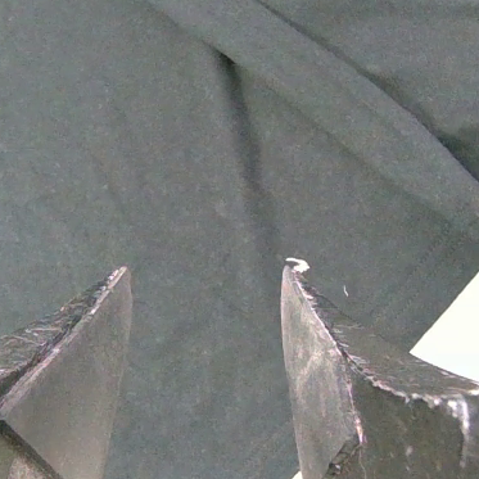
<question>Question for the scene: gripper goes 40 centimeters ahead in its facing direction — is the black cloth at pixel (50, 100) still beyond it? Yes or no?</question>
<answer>No</answer>
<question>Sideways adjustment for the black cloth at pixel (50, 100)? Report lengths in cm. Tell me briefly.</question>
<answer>Around 10.0 centimeters left.</answer>
